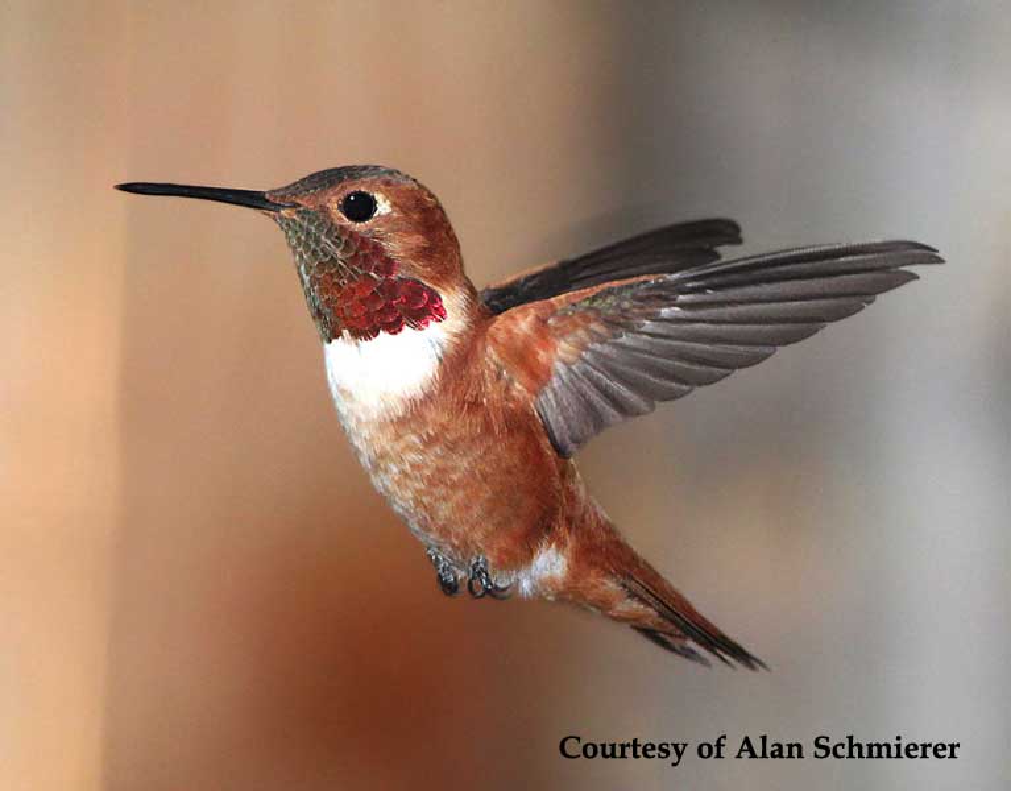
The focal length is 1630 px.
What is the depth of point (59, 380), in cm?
21.5
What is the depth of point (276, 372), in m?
0.211
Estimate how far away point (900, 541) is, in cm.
20.6
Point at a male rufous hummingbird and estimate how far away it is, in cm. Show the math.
Pixel: (534, 376)
Opposite edges: (119, 185), (910, 277)
Size in pixels = sqrt((910 - 119)**2 + (277 - 185)**2) = 796 px
Real size ~ 8.1 cm
Depth = focal length * real size / size in pixels = 1630 * 8.1 / 796 = 16.6 cm
